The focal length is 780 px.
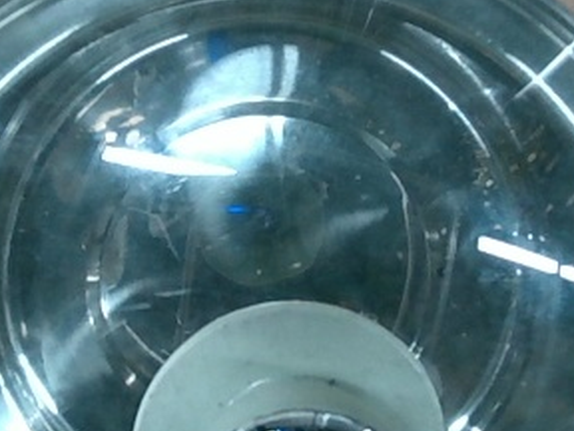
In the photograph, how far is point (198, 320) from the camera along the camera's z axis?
233 millimetres

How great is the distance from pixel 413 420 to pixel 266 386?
33 millimetres

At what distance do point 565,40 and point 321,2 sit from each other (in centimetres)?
5.8

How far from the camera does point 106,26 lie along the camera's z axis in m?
0.183

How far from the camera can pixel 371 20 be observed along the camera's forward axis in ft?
0.618

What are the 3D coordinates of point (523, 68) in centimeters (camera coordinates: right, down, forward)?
(5.8, -3.6, 18.7)

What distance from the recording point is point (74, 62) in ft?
0.616

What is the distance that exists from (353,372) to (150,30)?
0.096 m

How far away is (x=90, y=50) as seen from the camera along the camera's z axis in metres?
0.187

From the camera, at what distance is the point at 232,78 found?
8.09 inches

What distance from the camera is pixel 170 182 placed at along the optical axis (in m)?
0.221

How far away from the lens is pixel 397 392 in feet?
0.517

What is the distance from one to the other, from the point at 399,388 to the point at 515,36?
0.087m

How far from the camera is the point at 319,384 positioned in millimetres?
150

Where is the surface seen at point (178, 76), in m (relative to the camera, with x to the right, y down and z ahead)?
(-0.029, -0.037, 0.202)

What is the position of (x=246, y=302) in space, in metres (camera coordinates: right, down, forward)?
(-0.012, 0.026, 0.233)
